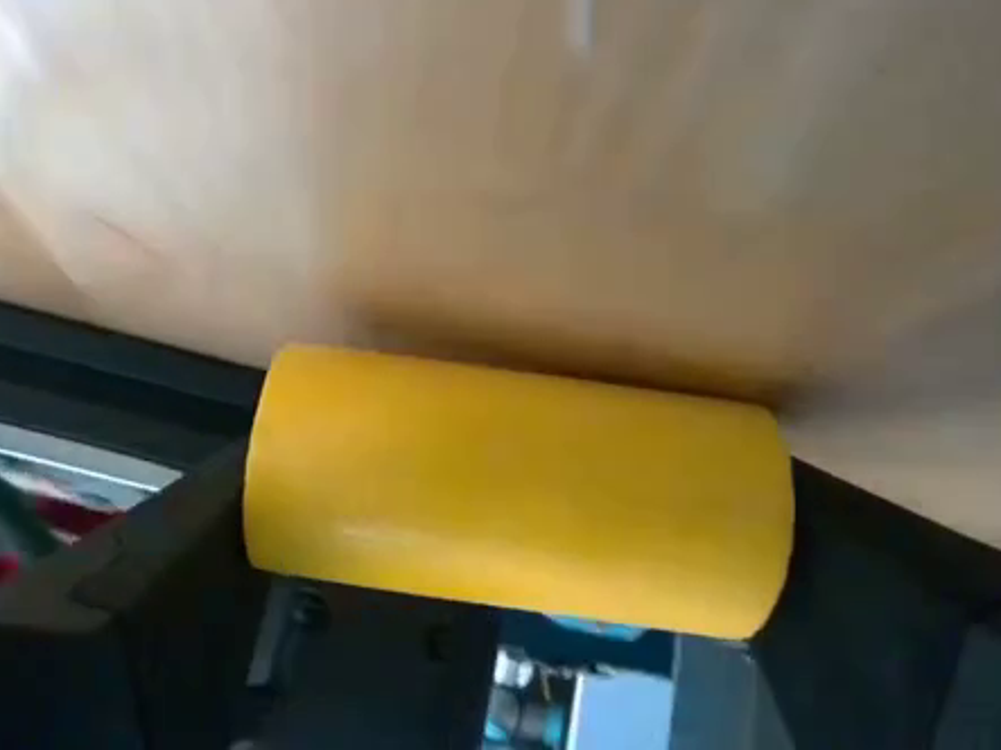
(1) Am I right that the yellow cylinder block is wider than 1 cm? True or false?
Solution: True.
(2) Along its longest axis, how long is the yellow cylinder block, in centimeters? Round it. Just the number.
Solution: 6
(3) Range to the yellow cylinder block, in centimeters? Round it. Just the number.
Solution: 8
